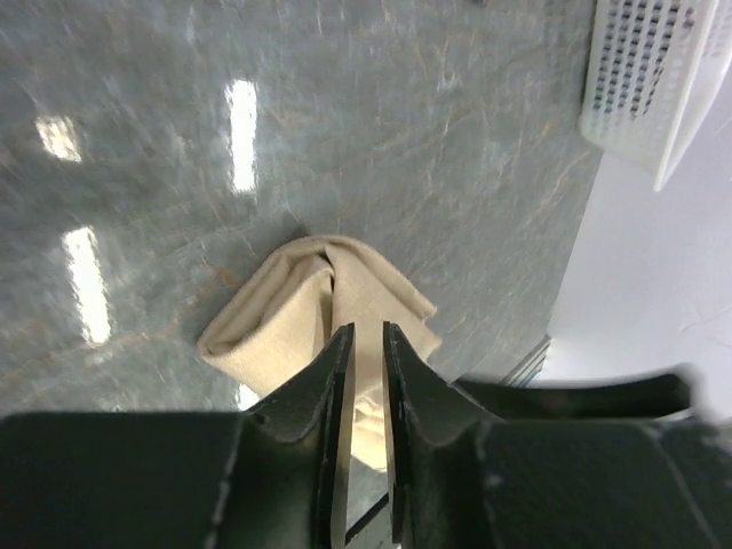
Can you tell how far the point at column 64, row 120 is from the camera in centimeters? Answer in JSON. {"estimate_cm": 13.9}
Looking at this photo, what's the depth of the point at column 700, row 228 in centimeters? Answer in JSON. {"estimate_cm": 63.8}
Please compute the straight-line distance between the point at column 389, row 133 and the point at column 387, row 288. (Unit: centimeters) Answer in JSON. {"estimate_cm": 9.5}
So how far away from us is the point at column 387, row 288 in this picture in centimeters? Answer in JSON. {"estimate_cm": 23.5}
The point at column 239, row 277 and the point at column 389, row 133: which is further from the camera? Answer in JSON. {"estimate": "point at column 389, row 133"}
How far from the camera would you say the point at column 294, row 219 is in centimeters? Answer in JSON. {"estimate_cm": 23.0}
Tell me the distance from the viewpoint to the point at column 684, row 68. (Unit: centimeters) Answer in JSON. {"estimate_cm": 38.9}
Calculate the distance from the point at column 684, row 68 to the point at column 294, row 219. (Unit: centimeters) Answer in JSON. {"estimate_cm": 38.3}
